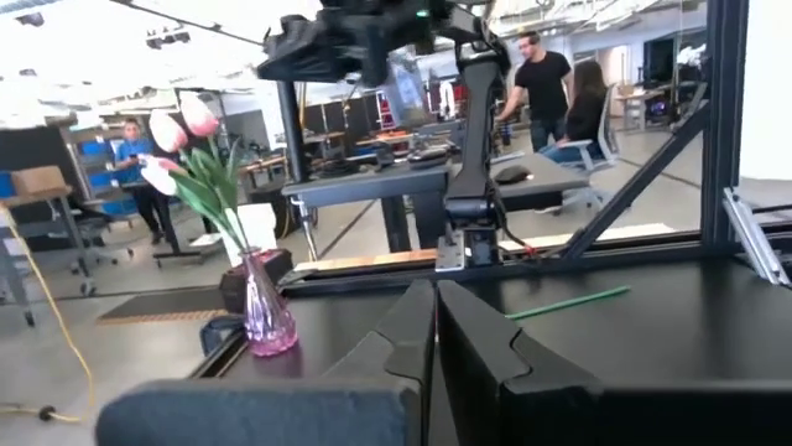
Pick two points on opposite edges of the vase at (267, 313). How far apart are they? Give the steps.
Physical size ≈ 14.2 cm
Opposite edges: (255, 249), (275, 353)
Size in the image = √((275 - 255)² + (353 - 249)²) = 106 px
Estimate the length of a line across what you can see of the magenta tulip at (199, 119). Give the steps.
Physical size ≈ 5.7 cm
Opposite edges: (183, 97), (210, 134)
Size in the image = √((210 - 183)² + (134 - 97)²) = 46 px
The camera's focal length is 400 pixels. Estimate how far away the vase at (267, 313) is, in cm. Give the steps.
Depth = focal length × physical size / size in the image = 400 × 14.2 / 106 = 53.6 cm
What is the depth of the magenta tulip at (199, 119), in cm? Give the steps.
Depth = focal length × physical size / size in the image = 400 × 5.7 / 46 = 49.6 cm
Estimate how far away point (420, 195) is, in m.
1.05
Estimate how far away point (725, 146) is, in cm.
57.5
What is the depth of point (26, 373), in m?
2.36
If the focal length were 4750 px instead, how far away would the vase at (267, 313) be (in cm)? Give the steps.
Depth = focal length × physical size / size in the image = 4750 × 14.2 / 106 = 636.3 cm
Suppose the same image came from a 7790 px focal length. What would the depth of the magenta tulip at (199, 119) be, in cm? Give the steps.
Depth = focal length × physical size / size in the image = 7790 × 5.7 / 46 = 965.3 cm
